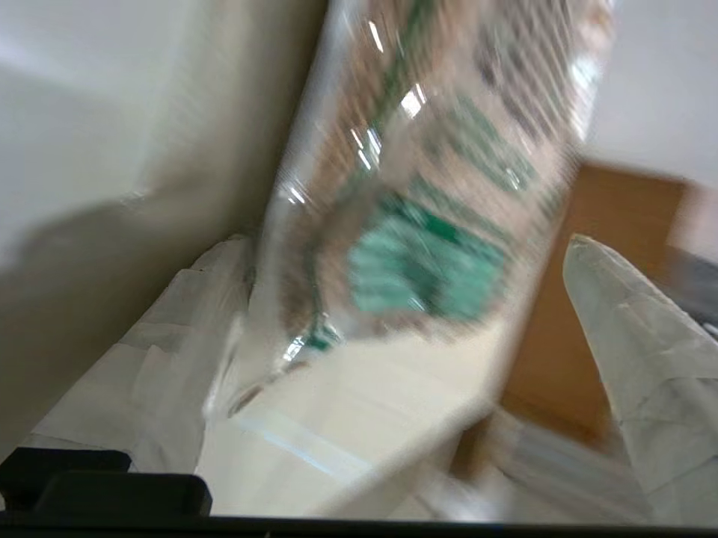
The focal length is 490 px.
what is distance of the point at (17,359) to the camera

Close to 0.247 metres.

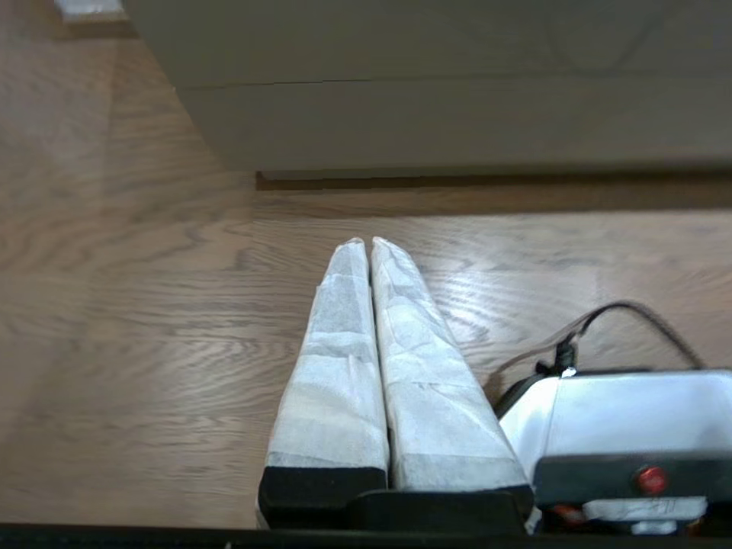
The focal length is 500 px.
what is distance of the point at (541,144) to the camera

Close to 0.795 metres.

